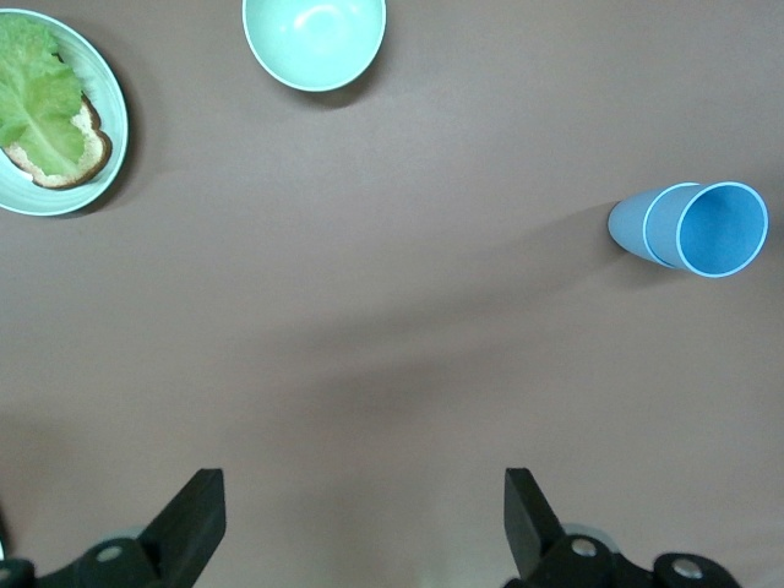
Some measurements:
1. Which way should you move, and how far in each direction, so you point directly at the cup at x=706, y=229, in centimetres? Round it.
31 cm to the right and 10 cm up should do it.
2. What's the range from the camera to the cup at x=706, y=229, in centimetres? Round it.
45 cm.
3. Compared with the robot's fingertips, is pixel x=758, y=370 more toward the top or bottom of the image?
Pixel x=758, y=370 is nearer the top of the image than the robot's fingertips.
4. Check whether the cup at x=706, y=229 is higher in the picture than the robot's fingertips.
Yes.
